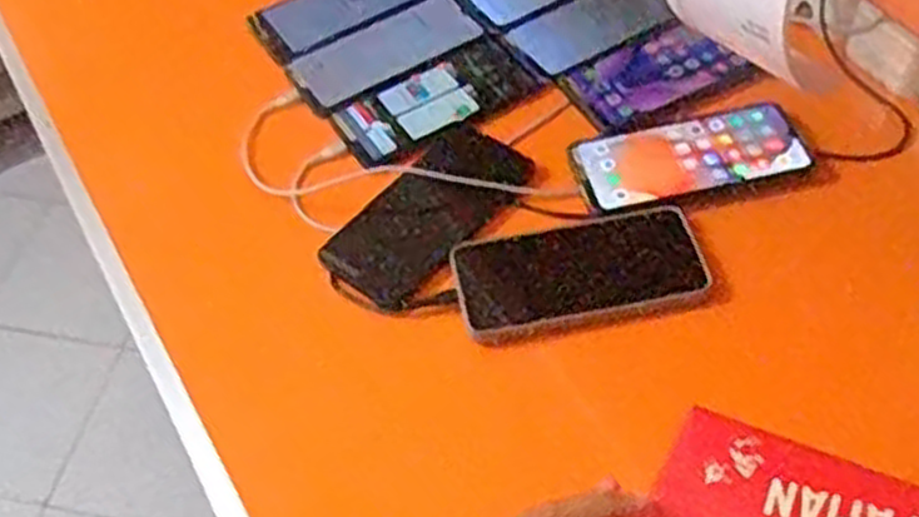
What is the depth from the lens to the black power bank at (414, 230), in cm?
71.7
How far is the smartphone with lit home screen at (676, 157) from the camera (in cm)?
72.6
